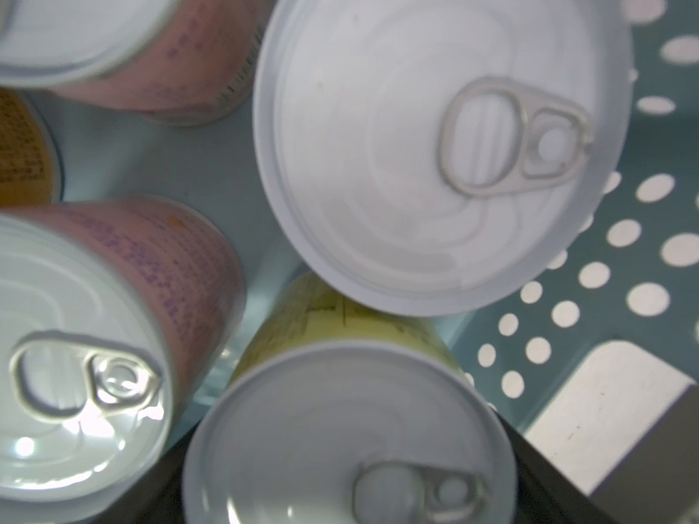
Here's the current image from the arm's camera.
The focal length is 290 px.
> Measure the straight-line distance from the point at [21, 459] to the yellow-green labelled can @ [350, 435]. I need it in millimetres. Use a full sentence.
The distance from the point at [21, 459] to the yellow-green labelled can @ [350, 435] is 85 mm.
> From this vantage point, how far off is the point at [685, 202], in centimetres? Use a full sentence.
From the viewpoint of this photo, the point at [685, 202] is 7.9 cm away.
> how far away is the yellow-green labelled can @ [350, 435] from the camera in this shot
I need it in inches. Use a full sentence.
The estimated depth of the yellow-green labelled can @ [350, 435] from the camera is 2.5 in.
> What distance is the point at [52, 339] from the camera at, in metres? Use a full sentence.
From the viewpoint of this photo, the point at [52, 339] is 0.066 m away.
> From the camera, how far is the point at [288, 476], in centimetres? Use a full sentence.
The point at [288, 476] is at a depth of 6.3 cm.
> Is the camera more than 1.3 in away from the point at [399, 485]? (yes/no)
Yes
